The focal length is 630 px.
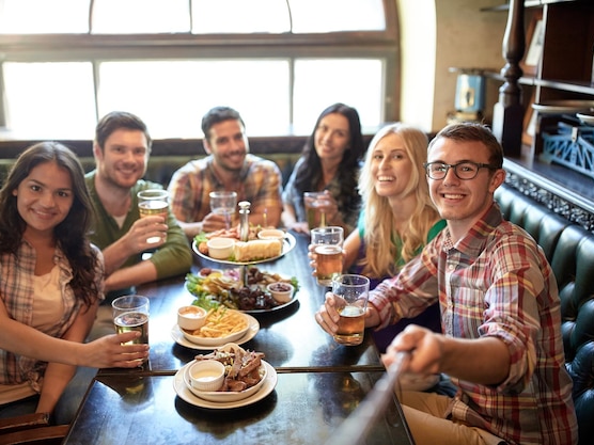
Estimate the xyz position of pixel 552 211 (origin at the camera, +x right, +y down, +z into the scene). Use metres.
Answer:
(0.98, -0.04, 2.45)

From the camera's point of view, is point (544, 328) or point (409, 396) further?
point (409, 396)

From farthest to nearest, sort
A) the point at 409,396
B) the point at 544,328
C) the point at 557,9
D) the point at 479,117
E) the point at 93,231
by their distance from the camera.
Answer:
the point at 479,117
the point at 557,9
the point at 93,231
the point at 409,396
the point at 544,328

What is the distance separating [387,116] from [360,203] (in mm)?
1610

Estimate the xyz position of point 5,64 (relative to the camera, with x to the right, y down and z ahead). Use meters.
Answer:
(-2.05, -1.11, 4.39)

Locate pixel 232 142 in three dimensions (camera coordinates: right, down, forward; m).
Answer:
(-0.33, -0.41, 3.25)

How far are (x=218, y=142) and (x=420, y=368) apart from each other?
2.34 m

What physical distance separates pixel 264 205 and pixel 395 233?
1057 millimetres

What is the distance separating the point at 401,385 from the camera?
2003 millimetres

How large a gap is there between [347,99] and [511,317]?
3494 millimetres

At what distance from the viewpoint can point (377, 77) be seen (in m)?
4.69

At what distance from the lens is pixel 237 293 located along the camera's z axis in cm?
213

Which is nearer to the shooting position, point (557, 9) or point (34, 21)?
point (557, 9)

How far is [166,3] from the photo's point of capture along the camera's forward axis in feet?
14.4

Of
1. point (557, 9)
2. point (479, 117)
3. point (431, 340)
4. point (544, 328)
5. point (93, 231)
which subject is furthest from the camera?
point (479, 117)

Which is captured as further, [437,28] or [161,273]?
[437,28]

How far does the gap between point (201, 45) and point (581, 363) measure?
3.35m

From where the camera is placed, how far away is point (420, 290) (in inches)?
81.7

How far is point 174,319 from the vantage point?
205 centimetres

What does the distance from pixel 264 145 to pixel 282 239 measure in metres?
1.86

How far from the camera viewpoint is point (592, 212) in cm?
219

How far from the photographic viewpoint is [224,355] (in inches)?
65.4

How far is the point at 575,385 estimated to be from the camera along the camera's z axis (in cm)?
199
